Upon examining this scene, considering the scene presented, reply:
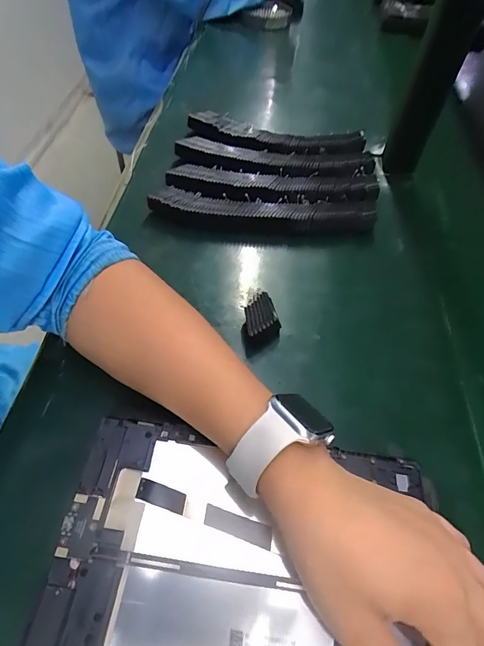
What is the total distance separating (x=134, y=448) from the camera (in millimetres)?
279

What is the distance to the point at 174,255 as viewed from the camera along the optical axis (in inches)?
17.11

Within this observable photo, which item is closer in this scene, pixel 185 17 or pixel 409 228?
pixel 409 228

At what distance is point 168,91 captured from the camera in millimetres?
622

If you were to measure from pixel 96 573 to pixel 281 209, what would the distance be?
38.3 cm

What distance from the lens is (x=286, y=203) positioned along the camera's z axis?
1.501 feet

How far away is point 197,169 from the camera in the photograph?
1.553 ft

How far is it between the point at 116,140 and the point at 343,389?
93.6cm

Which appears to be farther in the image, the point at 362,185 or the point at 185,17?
the point at 185,17

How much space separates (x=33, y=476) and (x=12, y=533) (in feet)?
0.123

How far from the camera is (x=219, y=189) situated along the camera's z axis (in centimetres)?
46.1

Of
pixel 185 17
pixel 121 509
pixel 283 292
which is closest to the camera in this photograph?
pixel 121 509

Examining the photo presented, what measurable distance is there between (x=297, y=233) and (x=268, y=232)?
3.8 cm

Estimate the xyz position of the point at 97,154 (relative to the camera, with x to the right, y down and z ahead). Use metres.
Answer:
(-0.780, -0.910, 2.055)

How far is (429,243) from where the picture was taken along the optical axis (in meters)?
0.465

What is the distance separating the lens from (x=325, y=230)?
472 mm

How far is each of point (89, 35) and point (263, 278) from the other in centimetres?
82.7

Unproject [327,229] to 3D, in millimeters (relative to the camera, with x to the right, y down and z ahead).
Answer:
(106, -116, 472)

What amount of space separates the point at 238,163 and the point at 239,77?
0.962ft

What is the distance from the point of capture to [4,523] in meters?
0.266

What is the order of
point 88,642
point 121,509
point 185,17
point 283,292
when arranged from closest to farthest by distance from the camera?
point 88,642
point 121,509
point 283,292
point 185,17

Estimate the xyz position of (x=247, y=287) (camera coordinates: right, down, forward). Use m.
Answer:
(0.006, -0.038, 0.406)

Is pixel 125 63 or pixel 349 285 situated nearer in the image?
pixel 349 285
